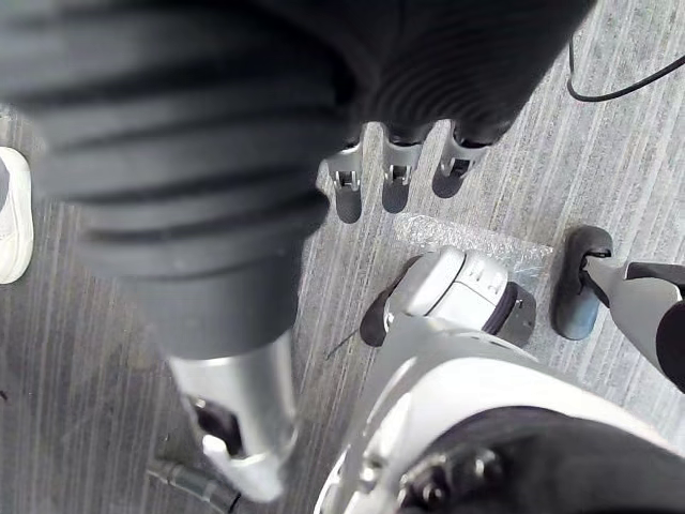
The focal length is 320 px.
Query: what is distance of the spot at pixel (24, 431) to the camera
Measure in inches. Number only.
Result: 30.4
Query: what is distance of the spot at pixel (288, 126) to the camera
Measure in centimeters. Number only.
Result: 5.0
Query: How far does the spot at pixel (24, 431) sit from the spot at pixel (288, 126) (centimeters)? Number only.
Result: 111.6
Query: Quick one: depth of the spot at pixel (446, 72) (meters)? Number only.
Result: 0.065
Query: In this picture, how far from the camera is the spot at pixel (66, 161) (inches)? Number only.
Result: 1.7
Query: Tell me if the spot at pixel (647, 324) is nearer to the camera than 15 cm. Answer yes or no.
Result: No
